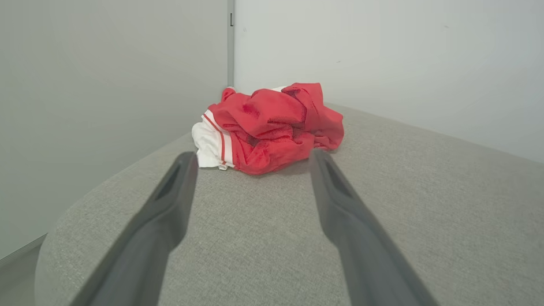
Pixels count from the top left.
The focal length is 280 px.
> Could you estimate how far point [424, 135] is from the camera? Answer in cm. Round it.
46 cm
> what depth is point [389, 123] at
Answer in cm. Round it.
50 cm
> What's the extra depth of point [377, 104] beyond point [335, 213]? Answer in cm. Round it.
64 cm
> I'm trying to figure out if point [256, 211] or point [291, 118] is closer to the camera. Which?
point [256, 211]
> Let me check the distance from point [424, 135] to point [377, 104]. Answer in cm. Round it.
28 cm
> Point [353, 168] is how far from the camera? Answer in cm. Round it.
36 cm
